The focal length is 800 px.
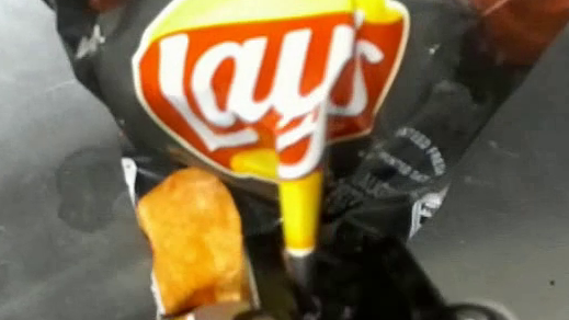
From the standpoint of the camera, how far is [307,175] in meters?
0.141

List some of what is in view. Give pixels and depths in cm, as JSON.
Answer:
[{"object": "black snack packet", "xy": [257, 52], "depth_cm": 13.4}]

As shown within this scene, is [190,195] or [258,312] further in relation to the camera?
[190,195]

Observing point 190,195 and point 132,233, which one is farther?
point 132,233

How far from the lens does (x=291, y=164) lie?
14.0cm

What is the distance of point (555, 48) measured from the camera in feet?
0.728

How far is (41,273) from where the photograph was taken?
0.223 meters

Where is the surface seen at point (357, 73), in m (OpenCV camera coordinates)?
(0.012, -0.014, 0.138)

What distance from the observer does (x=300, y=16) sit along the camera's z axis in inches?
5.20

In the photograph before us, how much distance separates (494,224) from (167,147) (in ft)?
0.392

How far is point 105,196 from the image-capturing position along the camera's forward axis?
0.722 feet

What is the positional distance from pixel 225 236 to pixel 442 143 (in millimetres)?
44

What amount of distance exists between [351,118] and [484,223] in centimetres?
10.4

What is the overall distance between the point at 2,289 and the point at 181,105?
0.378ft

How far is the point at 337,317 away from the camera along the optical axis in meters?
0.151

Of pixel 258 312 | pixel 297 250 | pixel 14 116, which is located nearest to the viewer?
pixel 258 312

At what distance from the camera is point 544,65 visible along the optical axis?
0.222 meters

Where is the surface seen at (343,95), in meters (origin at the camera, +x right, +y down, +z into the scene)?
(0.010, -0.011, 0.139)
